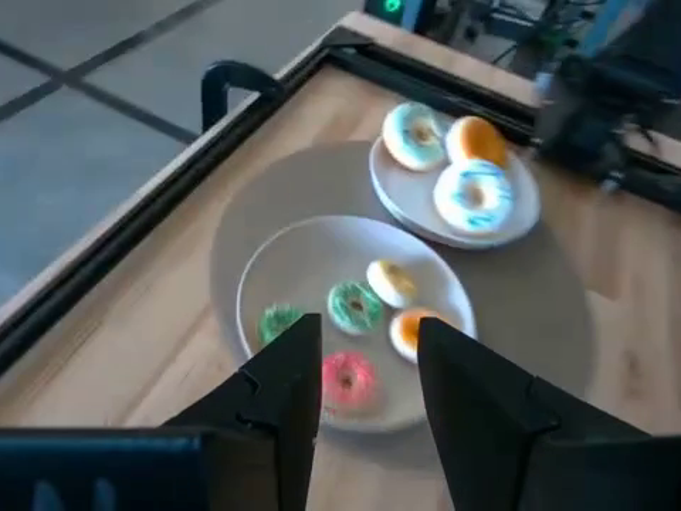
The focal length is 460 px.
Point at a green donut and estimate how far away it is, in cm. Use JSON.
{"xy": [355, 305], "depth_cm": 39.1}
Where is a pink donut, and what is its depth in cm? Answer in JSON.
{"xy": [349, 371], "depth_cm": 35.1}
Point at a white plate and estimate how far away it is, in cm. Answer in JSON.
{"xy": [317, 254], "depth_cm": 42.7}
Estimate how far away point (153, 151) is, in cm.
174.3
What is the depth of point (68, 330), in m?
0.36
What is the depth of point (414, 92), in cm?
65.2
